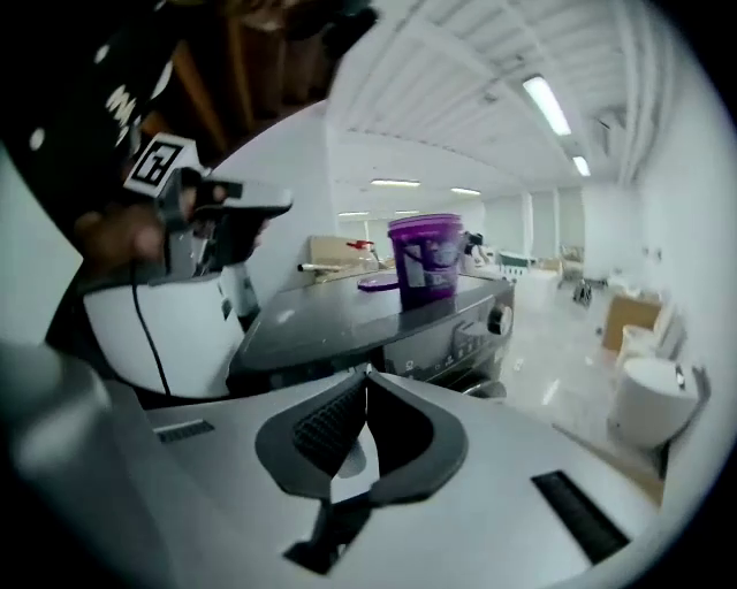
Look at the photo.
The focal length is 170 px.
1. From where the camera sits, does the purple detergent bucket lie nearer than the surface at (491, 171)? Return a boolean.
true
